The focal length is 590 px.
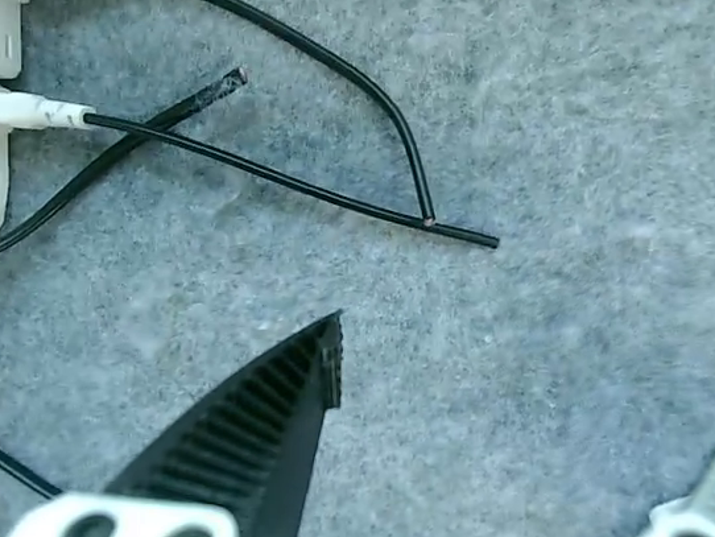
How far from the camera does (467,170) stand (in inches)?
7.63

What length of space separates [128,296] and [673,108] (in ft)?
0.630

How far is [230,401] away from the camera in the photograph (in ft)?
0.343

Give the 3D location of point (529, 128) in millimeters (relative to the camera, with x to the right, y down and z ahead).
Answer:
(56, -45, 190)

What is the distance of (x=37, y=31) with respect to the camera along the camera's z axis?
203 mm

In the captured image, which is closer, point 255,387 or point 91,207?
point 255,387

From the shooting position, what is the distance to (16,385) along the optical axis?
221mm

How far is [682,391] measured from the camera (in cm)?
18.6

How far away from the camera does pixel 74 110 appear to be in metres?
0.187

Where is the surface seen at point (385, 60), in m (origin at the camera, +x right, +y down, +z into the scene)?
(0.009, -0.069, 0.194)

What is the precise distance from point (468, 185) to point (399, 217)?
2.6 centimetres

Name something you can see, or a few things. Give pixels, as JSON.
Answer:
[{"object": "black cord", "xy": [323, 54]}]

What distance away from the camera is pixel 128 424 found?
21.7cm

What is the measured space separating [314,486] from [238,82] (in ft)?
0.453

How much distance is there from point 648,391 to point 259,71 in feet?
0.533

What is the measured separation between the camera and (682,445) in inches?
7.36

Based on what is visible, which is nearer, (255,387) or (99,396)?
(255,387)
